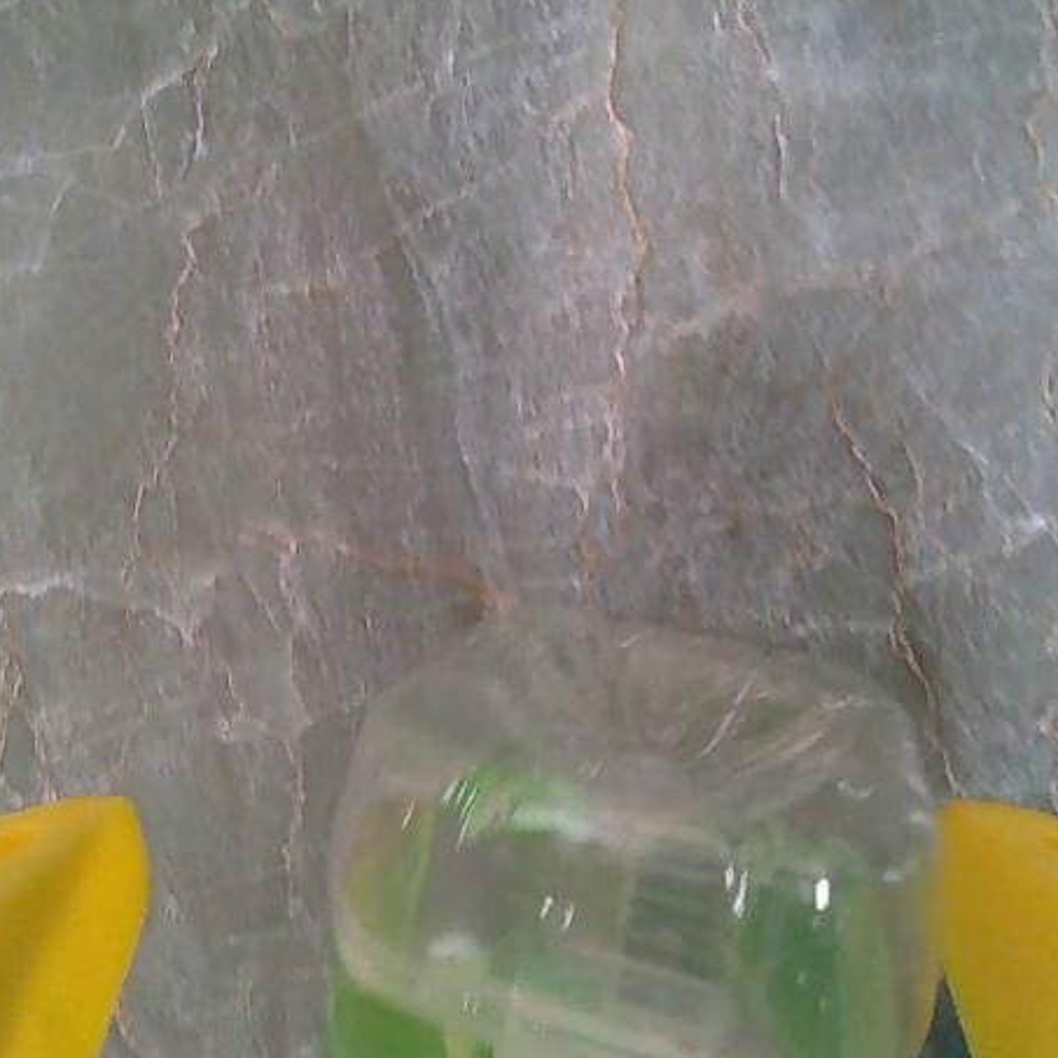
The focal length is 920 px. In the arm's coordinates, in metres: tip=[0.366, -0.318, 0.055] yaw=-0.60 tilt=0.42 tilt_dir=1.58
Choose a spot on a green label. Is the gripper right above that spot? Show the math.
Green label: pixel (638, 874)
Going straight down, the gripper lands at: (532, 839)
Gap right in the image ≈ 0.010 m
Gap up in the image ≈ -0.003 m
Image right, in the arm's axes = (cos(yaw), sin(yaw)) = (cos(-0.60), sin(-0.60)) = (0.825, -0.565)
Image up, in the arm's axes = (-sin(yaw), cos(yaw)) = (0.565, 0.825)
Move = gap right × image right + gap up × image up = 0.010 × (0.825, -0.565) + (-0.003) × (0.565, 0.825) = (0.007, -0.008) m
Goal = tip + move = (0.366, -0.318) + (0.007, -0.008) = (0.373, -0.326) m
Distance to move = √(0.007² + (-0.008)²) = 0.011 m
Lined up (within 0.02 m)? 0.011 < 0.02, so yes
